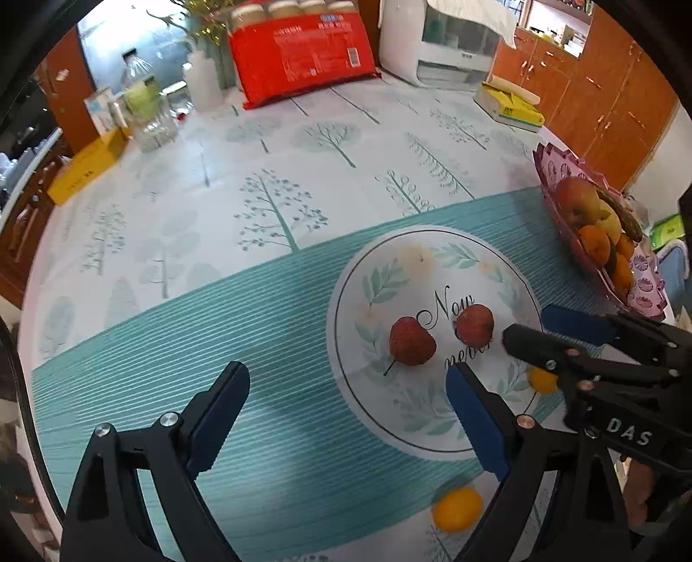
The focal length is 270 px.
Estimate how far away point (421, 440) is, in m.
0.158
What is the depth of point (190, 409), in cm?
7.4
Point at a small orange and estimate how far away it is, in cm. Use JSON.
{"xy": [459, 508], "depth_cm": 11.3}
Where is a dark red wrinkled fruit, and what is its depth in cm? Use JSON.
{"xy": [411, 346], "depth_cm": 16.2}
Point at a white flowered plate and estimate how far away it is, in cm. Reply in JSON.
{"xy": [421, 272], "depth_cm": 21.7}
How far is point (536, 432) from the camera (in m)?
0.059
